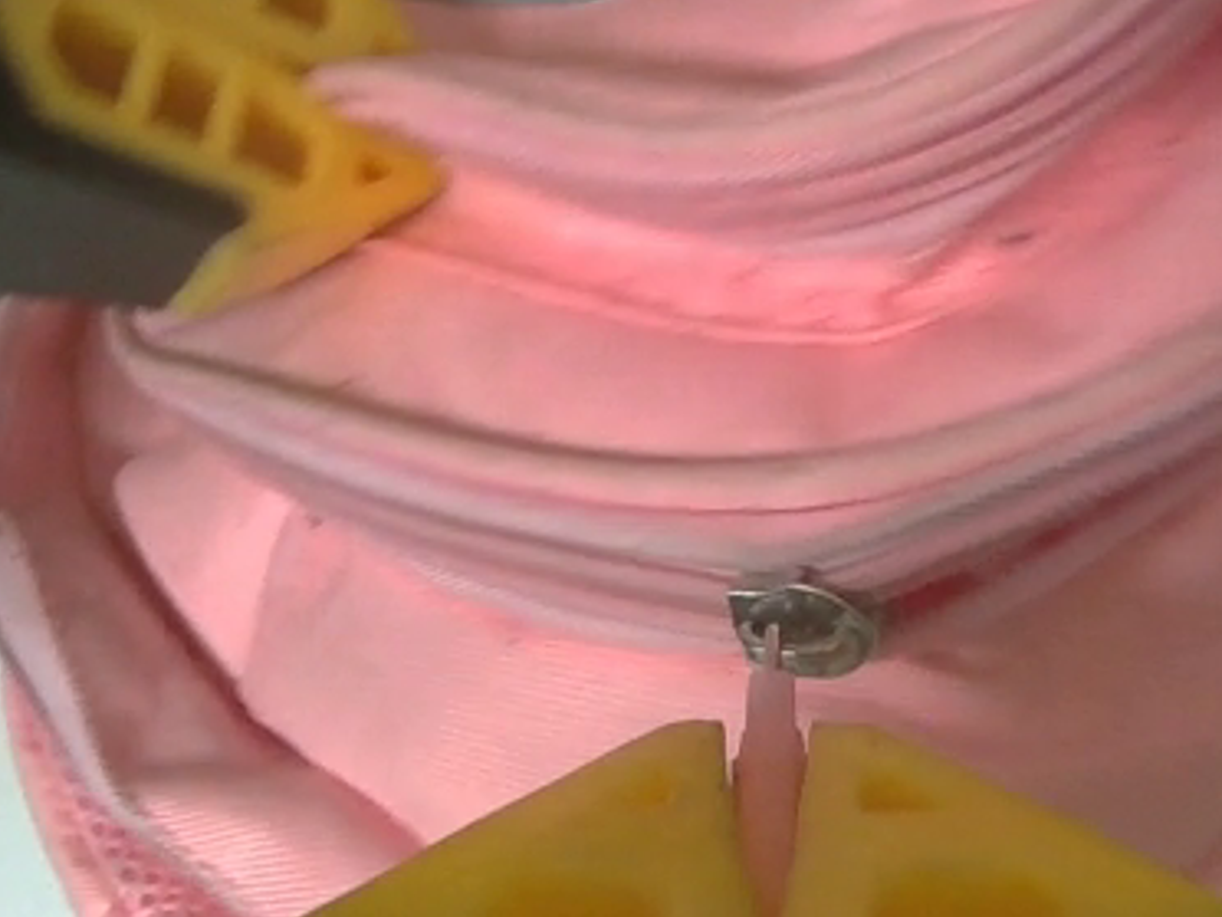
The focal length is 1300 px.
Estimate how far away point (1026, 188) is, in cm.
14.8
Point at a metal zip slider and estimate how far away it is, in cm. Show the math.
Pixel: (803, 622)
Edge pixels: (734, 631), (878, 631)
Apparent span = 878 - 734 = 144 px
Physical span ≈ 1.6 cm
Depth = focal length * physical span / apparent span = 1300 * 1.6 / 144 = 14.4 cm
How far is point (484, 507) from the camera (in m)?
0.15
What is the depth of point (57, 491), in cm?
21.1
